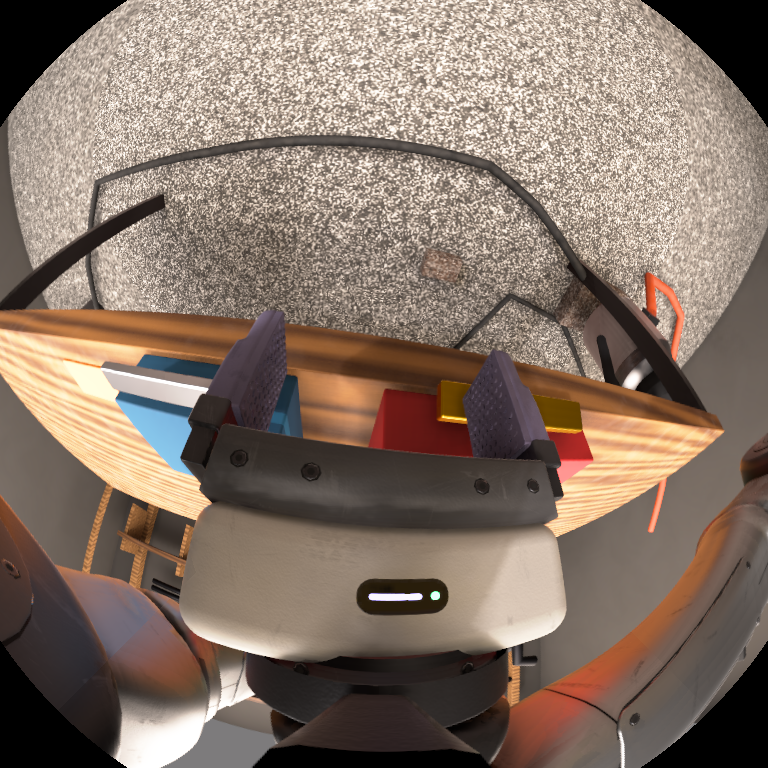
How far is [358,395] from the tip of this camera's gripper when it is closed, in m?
0.074

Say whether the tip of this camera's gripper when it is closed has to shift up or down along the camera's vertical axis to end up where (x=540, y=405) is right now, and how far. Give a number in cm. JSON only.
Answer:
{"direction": "down", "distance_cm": 2.6}

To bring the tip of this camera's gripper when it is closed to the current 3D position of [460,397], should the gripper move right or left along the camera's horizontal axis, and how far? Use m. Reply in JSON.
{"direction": "right", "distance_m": 0.045}

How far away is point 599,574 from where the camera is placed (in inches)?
61.42

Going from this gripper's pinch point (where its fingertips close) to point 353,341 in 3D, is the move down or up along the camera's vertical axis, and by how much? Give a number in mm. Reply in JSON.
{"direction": "up", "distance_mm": 21}

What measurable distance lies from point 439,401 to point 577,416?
114mm

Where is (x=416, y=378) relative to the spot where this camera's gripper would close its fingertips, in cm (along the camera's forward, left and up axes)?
(6.5, -2.2, -0.8)

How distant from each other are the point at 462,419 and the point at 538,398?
63 mm

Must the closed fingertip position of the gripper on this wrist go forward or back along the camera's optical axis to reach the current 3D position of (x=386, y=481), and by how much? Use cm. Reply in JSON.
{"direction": "back", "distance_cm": 6.8}

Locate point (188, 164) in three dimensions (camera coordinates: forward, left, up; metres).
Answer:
(0.599, 0.704, 0.790)

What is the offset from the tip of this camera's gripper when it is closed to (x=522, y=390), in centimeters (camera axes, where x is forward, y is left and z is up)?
(-2.5, -5.7, -1.4)

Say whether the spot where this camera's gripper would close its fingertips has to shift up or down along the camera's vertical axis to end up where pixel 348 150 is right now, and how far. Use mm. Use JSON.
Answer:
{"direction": "up", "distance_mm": 716}

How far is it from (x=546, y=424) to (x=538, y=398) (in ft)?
0.062

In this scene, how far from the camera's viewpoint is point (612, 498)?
48.6cm

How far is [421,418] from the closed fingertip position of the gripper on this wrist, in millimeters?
64

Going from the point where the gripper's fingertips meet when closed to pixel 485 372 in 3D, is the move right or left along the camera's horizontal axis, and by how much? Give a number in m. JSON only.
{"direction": "right", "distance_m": 0.048}

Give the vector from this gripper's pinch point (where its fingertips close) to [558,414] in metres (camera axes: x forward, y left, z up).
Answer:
(0.040, -0.124, -0.033)

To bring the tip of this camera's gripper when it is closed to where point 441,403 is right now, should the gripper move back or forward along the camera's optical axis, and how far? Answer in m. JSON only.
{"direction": "forward", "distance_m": 0.029}

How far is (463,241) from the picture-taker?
878mm

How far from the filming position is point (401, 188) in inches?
29.42
